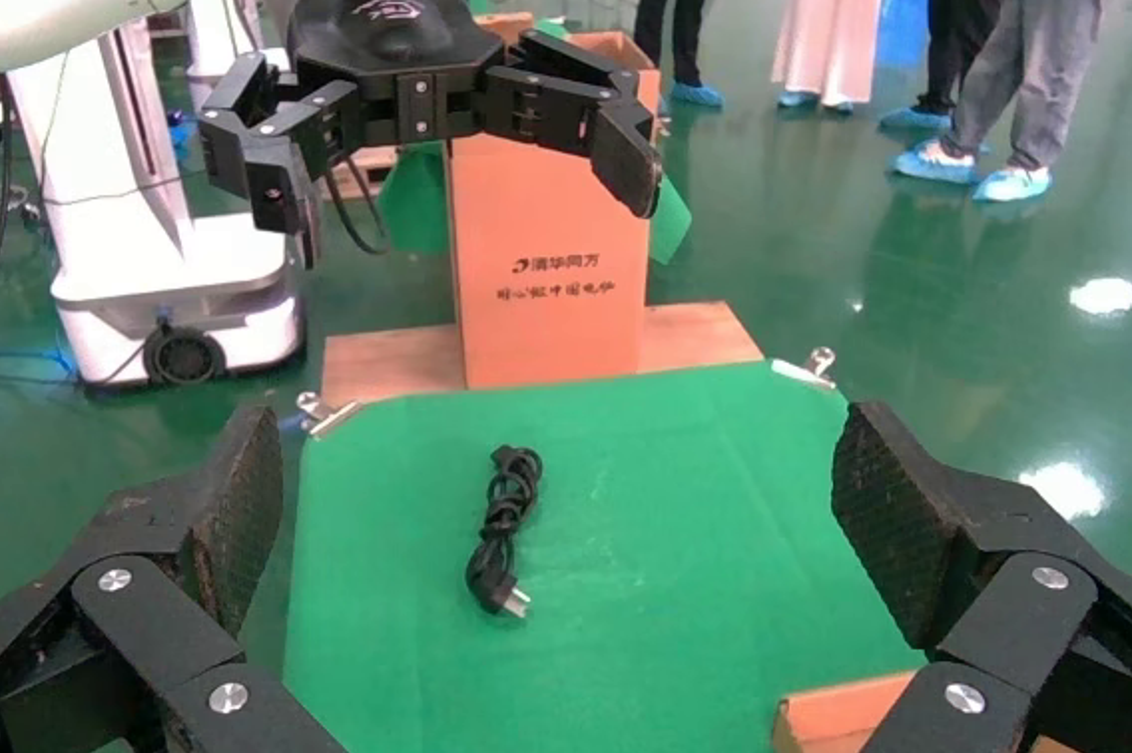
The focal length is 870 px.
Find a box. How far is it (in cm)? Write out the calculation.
Location: (547, 240)
Edges: (454, 263), (647, 254)
Size in the image = √((647 − 454)² + (263 − 254)²) = 193 px
Physical size ≈ 41.2 cm
Depth = focal length × physical size / size in the image = 870 × 41.2 / 193 = 185.7 cm
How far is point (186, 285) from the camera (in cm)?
217.7
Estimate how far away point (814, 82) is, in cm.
406.9
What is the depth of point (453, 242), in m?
1.778
